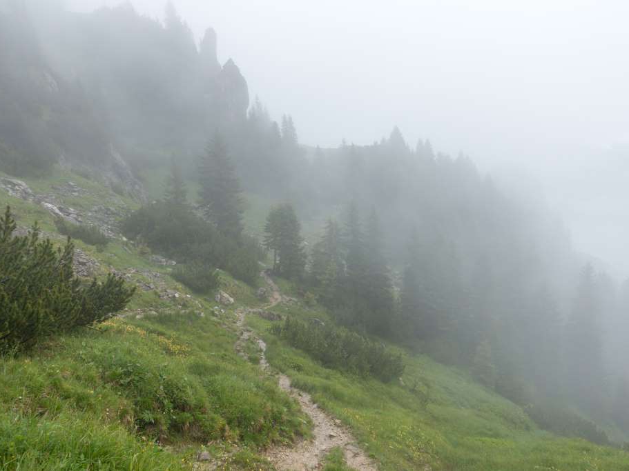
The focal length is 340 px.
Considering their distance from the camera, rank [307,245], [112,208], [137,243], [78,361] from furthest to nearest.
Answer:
[307,245]
[112,208]
[137,243]
[78,361]

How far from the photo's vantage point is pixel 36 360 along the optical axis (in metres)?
5.49

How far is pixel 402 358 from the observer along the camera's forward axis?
2811 cm

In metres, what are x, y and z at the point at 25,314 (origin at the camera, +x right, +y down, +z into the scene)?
(-5.02, 1.37, 5.73)

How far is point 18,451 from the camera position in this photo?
8.84 ft

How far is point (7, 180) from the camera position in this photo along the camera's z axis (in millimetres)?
24990

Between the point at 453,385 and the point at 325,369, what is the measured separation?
14301 millimetres

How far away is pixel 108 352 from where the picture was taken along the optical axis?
23.4 ft

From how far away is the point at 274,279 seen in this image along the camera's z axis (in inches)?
1356

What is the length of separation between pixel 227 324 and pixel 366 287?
2114cm

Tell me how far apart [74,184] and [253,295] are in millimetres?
21059

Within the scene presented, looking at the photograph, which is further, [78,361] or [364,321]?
[364,321]

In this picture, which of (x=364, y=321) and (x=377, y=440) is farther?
(x=364, y=321)

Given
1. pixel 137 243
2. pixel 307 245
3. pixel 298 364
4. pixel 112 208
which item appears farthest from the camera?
pixel 307 245

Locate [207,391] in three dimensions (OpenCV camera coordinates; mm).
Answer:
(-2694, 3931, 8448)

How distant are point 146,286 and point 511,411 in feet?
84.0

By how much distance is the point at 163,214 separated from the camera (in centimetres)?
2932

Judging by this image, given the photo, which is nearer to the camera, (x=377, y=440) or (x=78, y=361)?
(x=78, y=361)

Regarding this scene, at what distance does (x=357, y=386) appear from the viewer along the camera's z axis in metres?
16.4

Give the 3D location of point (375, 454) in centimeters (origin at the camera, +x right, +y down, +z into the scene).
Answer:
(177, 645, 1002)

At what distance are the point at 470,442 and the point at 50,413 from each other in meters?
15.5

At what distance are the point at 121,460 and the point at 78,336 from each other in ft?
18.9

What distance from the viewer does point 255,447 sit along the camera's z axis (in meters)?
7.84
